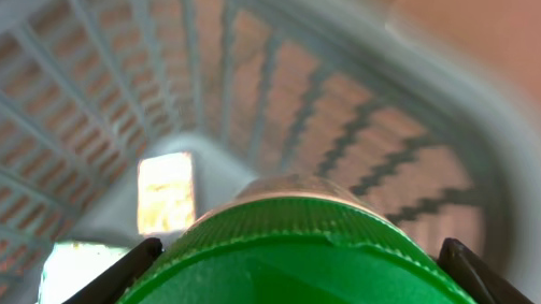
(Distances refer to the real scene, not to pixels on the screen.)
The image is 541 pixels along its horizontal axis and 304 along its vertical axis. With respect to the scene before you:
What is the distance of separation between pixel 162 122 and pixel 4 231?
159 millimetres

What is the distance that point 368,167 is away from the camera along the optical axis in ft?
0.783

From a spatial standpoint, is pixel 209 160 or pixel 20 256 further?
pixel 209 160

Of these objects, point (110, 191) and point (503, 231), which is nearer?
point (503, 231)

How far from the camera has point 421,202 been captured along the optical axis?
0.705 feet

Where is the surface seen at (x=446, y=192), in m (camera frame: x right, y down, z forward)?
(0.098, 0.023, 0.191)

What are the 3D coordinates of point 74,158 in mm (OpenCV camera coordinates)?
(-161, 5, 293)

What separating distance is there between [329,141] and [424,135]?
8.1 cm

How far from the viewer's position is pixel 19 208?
27.9 cm

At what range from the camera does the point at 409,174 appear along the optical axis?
0.210m

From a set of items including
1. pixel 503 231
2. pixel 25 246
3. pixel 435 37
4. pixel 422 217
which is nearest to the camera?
pixel 503 231

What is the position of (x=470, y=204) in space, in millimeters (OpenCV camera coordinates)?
(104, 27, 178)

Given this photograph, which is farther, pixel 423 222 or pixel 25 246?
pixel 25 246

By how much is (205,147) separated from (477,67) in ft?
1.373

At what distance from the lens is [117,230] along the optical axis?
0.366 metres

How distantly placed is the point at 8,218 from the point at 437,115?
30.9 centimetres

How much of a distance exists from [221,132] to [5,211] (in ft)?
0.628

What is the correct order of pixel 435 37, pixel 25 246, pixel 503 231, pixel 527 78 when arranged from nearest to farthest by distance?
pixel 503 231 → pixel 25 246 → pixel 527 78 → pixel 435 37

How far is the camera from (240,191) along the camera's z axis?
1.276 ft

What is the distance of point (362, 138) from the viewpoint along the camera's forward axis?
0.219 m

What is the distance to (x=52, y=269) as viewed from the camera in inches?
12.97

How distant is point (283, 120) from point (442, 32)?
1.278ft

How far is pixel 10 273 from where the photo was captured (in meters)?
0.322
